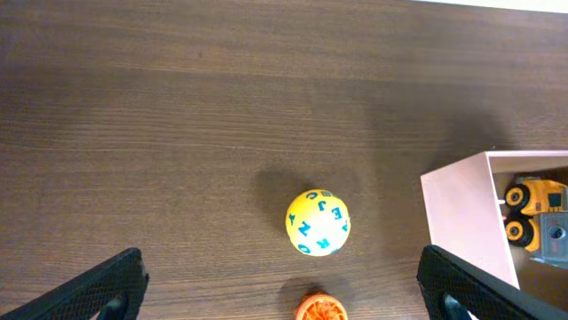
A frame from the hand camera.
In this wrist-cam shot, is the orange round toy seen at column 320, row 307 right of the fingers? Yes.
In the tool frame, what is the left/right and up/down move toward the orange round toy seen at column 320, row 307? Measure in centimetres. 3.6 centimetres right, 18.7 centimetres down.
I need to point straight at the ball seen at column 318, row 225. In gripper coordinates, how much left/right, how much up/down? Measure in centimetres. 3.1 centimetres right, 10.1 centimetres down.
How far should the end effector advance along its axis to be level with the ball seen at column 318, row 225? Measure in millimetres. 145 millimetres.
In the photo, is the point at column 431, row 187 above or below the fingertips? Above.
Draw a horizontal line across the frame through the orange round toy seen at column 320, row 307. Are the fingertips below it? No.
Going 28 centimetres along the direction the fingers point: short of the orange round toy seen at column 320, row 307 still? No.
